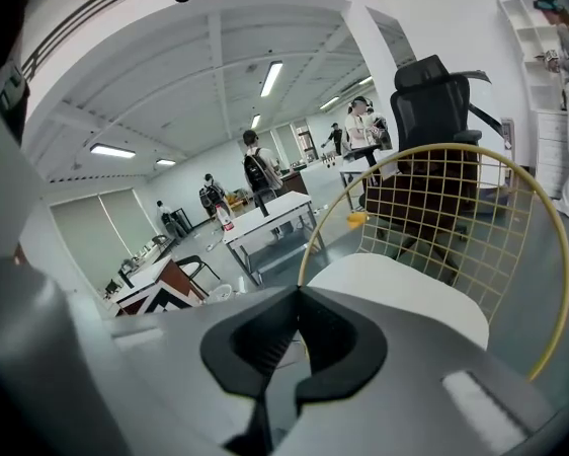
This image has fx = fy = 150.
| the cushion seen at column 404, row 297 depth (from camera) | 251 mm |
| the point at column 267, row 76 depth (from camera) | 1785 mm |
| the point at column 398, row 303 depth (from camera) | 248 mm |
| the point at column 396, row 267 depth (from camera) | 322 mm |
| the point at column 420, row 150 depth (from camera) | 245 mm |
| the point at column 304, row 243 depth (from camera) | 1217 mm |
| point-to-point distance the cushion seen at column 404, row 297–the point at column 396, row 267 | 91 mm |
